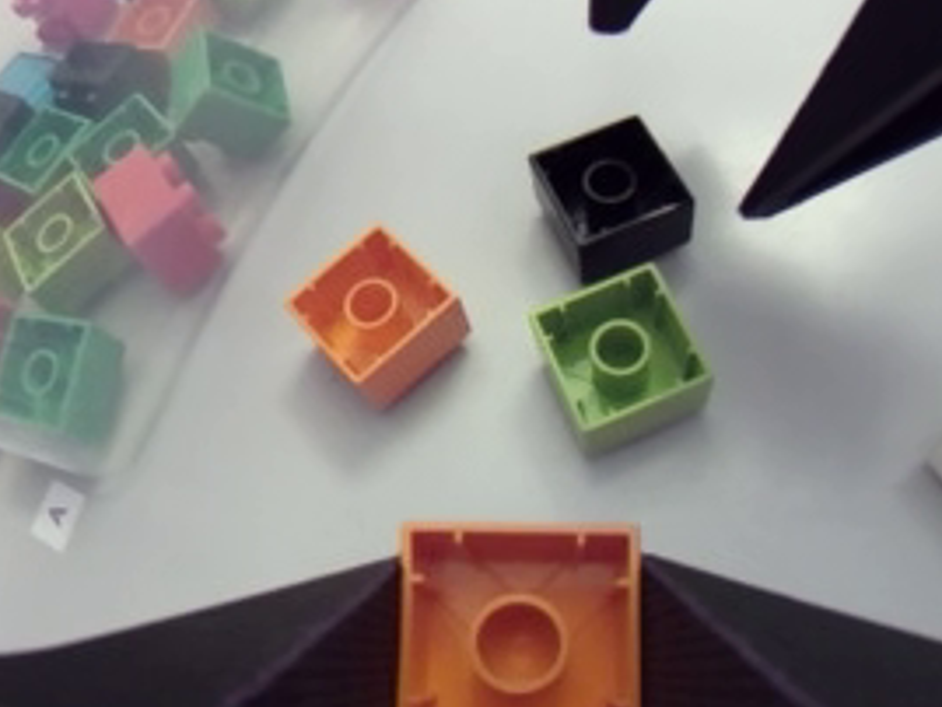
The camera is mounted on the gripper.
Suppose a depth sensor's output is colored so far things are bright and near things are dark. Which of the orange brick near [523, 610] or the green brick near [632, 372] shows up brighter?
the green brick
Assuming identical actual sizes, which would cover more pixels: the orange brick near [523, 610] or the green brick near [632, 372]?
the orange brick
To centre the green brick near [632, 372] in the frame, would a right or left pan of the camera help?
right
